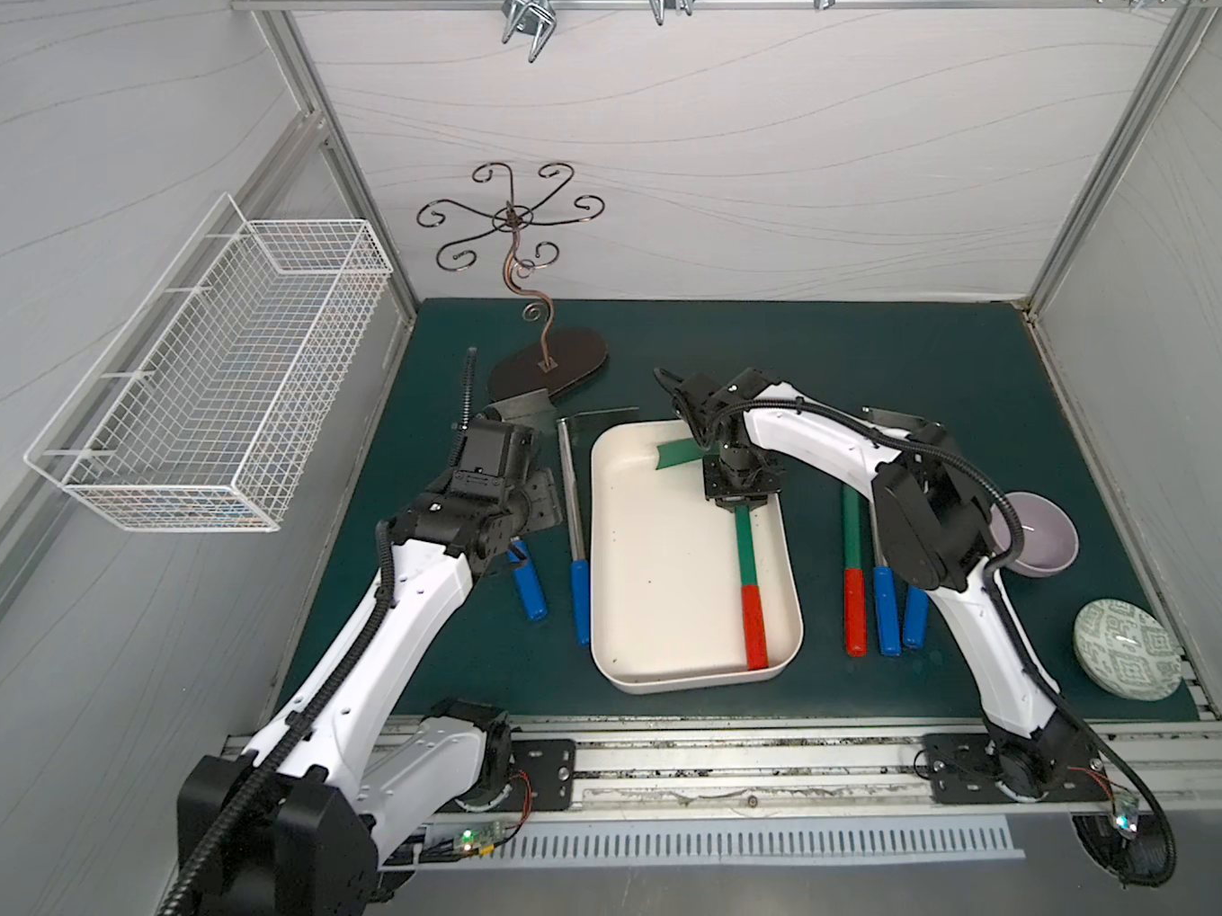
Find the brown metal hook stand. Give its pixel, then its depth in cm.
(551, 364), 112.1 cm
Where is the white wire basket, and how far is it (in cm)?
(208, 411), 69.6 cm
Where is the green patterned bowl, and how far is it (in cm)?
(1126, 647), 83.6 cm
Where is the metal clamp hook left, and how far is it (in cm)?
(531, 11), 77.9 cm
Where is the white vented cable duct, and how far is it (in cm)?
(1000, 840), 71.9 cm
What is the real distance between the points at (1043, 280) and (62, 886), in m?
1.491
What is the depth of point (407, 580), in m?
0.512
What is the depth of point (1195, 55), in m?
0.884
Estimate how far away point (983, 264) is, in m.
1.206
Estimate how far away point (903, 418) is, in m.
1.071
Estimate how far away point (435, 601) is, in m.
0.510
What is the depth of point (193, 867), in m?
0.348
